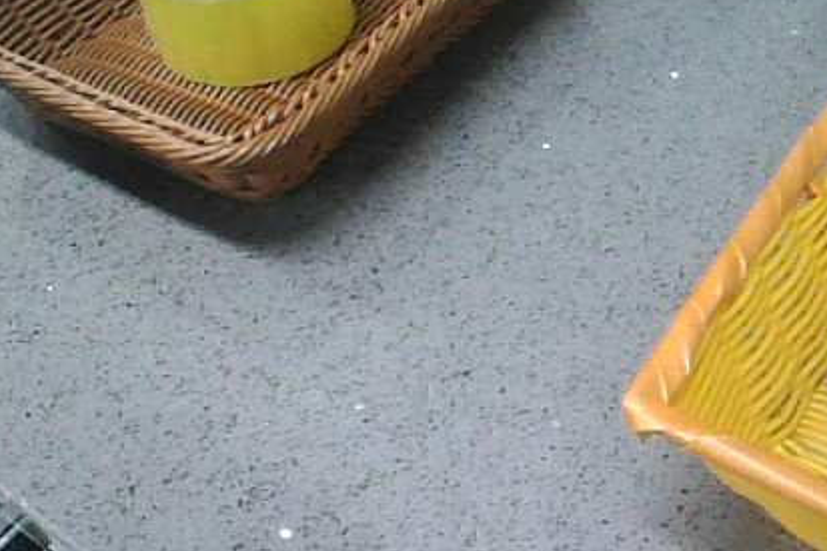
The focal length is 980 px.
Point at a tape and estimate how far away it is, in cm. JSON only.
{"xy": [243, 13], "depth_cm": 48.4}
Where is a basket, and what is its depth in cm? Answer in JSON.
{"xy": [43, 17], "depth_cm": 54.6}
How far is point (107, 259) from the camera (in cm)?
46.9
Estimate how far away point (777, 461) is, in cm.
27.2
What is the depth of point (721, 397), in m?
0.324
